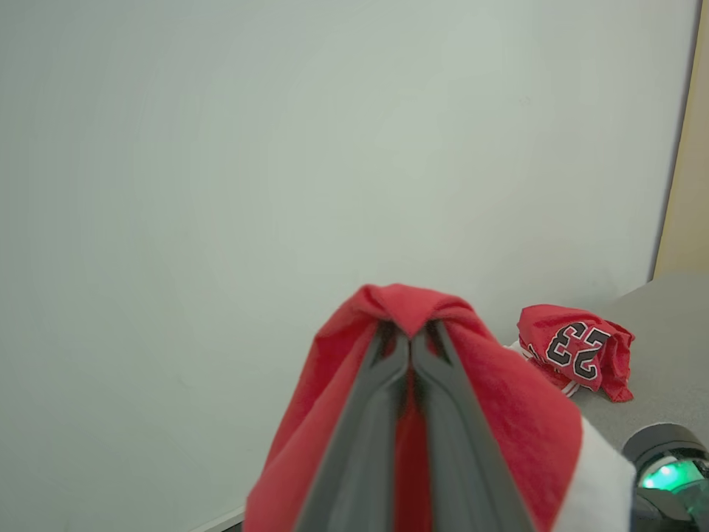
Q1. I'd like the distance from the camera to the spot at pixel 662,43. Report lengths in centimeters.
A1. Approx. 111.0cm.

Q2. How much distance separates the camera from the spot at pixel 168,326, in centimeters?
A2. Approx. 57.6cm.

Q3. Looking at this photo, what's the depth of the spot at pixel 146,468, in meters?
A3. Approx. 0.598m.

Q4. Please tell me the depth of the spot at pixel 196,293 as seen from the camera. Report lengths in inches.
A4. Approx. 23.1in.

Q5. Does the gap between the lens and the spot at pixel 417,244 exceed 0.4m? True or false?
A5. True.

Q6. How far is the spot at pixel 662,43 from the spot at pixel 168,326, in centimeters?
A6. Approx. 169.0cm.

